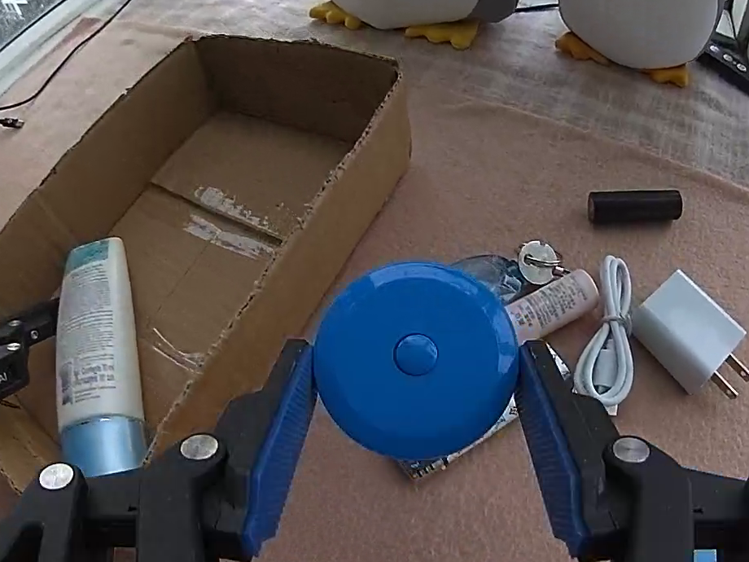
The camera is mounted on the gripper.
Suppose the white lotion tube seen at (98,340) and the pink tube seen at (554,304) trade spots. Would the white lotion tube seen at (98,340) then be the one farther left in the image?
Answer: No
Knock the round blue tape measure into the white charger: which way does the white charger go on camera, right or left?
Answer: Right
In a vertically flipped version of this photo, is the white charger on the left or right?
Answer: Right
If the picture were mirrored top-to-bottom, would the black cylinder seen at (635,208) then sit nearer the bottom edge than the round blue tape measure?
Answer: Yes
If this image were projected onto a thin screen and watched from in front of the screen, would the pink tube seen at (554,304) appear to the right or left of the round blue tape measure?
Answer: Right
